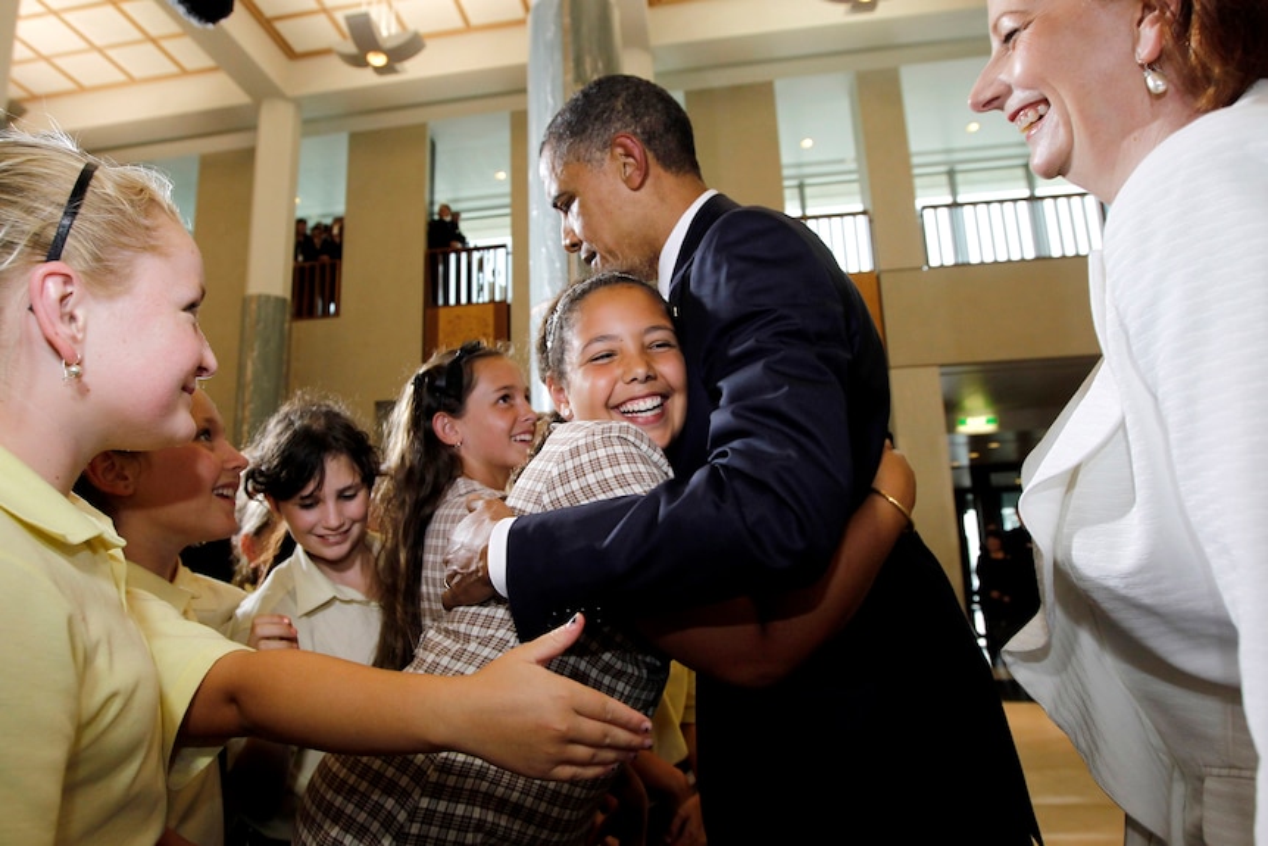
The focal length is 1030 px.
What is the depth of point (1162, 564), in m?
1.184
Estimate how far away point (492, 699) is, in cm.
122.5
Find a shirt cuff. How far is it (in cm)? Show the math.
Position in the image: (497, 555)
Edges: (499, 595), (500, 520)
Apparent size = sqrt((500 - 499)^2 + (595 - 520)^2) = 75 px
Real size ≈ 9.5 cm
Depth = focal length * real size / apparent size = 1030 * 9.5 / 75 = 130.5 cm
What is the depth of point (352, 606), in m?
1.938
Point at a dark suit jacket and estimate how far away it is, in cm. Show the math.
Position in the image: (733, 440)
Edges: (534, 634), (839, 268)
Apparent size = sqrt((839 - 534)^2 + (634 - 268)^2) = 476 px
Real size ≈ 59.1 cm
Depth = focal length * real size / apparent size = 1030 * 59.1 / 476 = 127.9 cm
